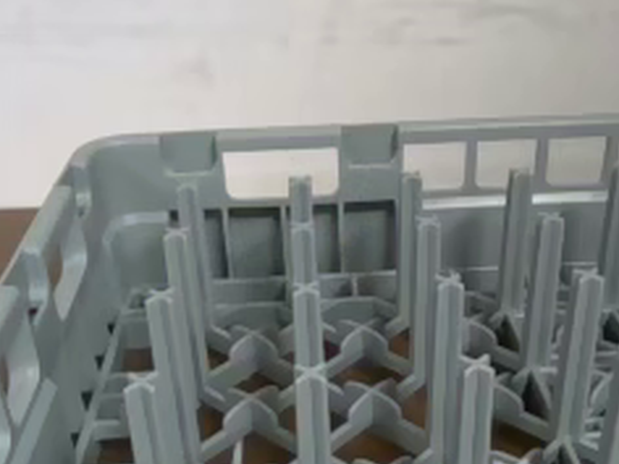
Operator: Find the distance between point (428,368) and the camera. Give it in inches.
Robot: 14.5
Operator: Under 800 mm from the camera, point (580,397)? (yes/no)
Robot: yes
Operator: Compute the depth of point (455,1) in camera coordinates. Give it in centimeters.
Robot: 59.5
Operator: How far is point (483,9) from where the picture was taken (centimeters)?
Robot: 59.8
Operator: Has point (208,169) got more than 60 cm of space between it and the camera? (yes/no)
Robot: no
